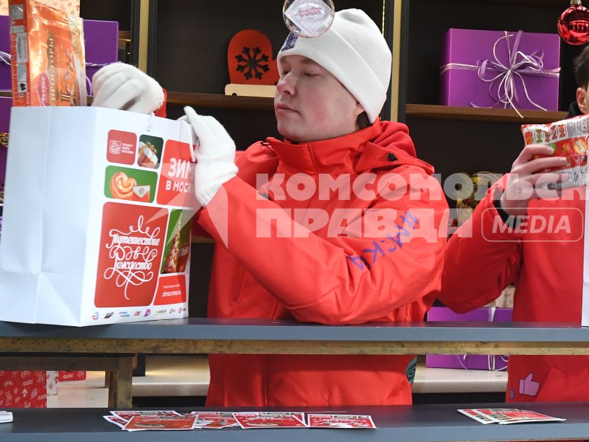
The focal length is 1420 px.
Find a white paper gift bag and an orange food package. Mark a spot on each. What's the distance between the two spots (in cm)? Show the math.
White paper gift bag: pixel (96, 218), depth ≈ 210.7 cm
Orange food package: pixel (46, 56), depth ≈ 215.4 cm
Gap across the image ≈ 26.0 cm
Depth gap = 215.4 − 210.7 = 4.7 cm
Straight-line distance = √(gap across the image² + depth gap²) = √(26.0² + 4.7²) = 26.4 cm
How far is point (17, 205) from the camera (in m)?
2.123
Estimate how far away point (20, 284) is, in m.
2.123
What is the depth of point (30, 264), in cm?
211.5
